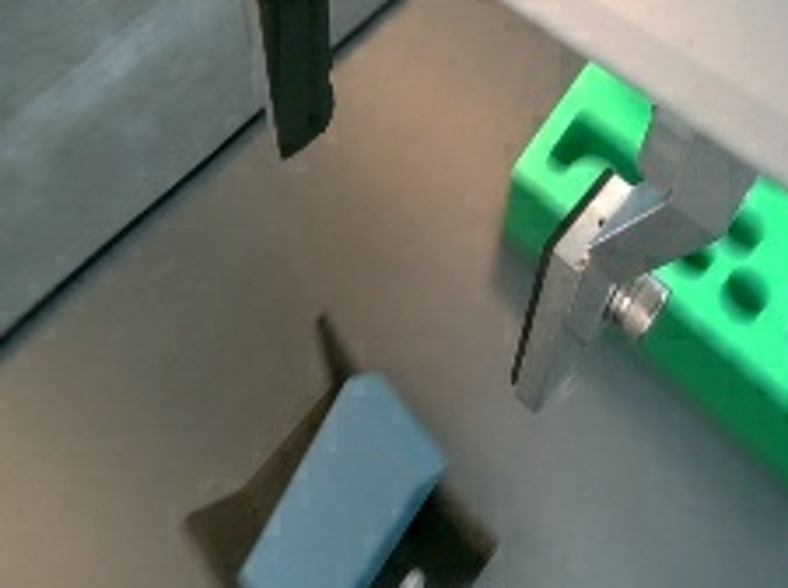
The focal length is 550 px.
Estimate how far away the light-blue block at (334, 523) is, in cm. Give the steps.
Real size ~ 5.2 cm
Edges: (289, 494), (386, 557)
Size in the image = sqrt((386 - 289)**2 + (557 - 494)**2) = 116 px
Distance = focal length * real size / size in the image = 550 * 5.2 / 116 = 24.7 cm
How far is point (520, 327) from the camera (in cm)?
35.2
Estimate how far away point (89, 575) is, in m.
0.31
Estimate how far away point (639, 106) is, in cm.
34.5
